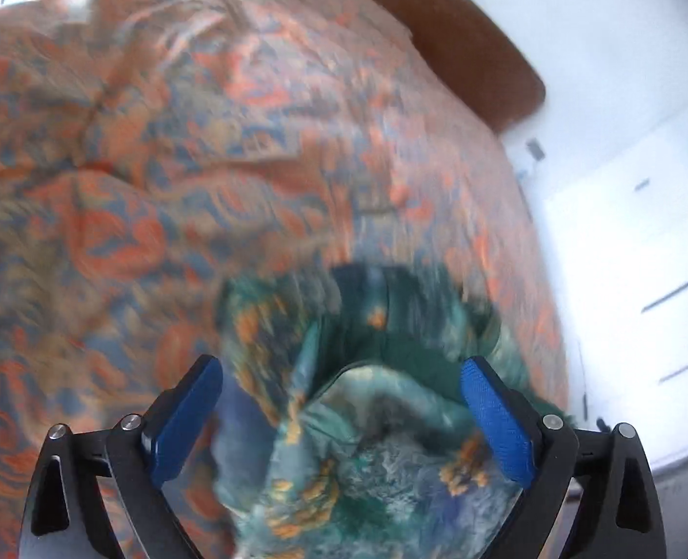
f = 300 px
> What depth does the camera see the spot at pixel 491,135 at in inches?
55
> The spot at pixel 238,296 vs the brown wooden headboard at 480,49: is the first one farther from the camera? (yes/no)
No.
> Depth order question: does the spot at pixel 533,192 come after the spot at pixel 273,94 going away from the camera? (yes/no)
Yes.
> Identify whichever of the spot at pixel 525,63 and the spot at pixel 340,77 lies farther from the camera.
spot at pixel 525,63
> Work out how far the spot at pixel 187,292 is from the camera's viewpoint. [inches]
8
